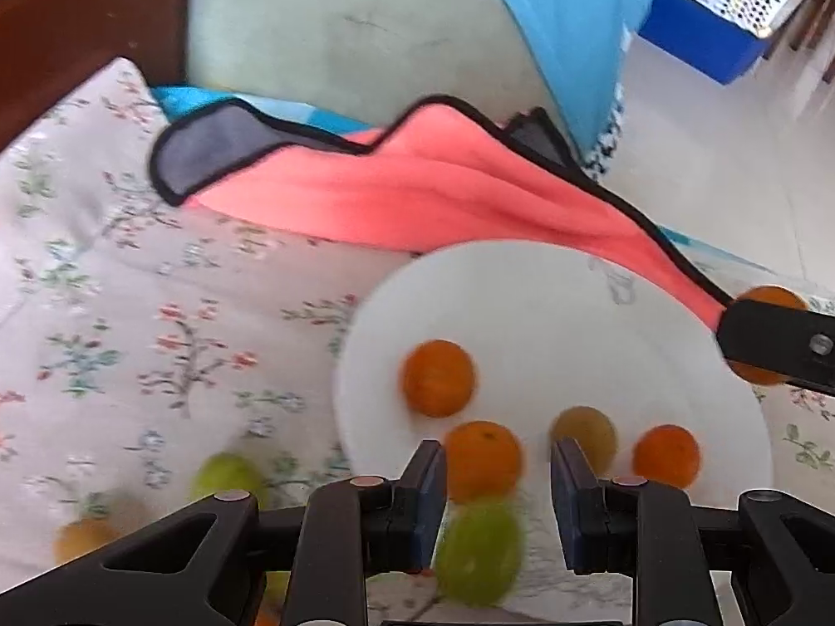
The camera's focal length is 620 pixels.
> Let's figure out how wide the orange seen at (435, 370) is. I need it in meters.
About 0.031 meters.
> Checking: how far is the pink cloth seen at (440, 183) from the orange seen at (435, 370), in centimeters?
About 12.6 centimeters.
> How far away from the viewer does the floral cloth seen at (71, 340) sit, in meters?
About 0.231 meters.
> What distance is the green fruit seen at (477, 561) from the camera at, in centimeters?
About 20.0 centimeters.
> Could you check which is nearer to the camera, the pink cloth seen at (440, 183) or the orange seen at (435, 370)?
The orange.
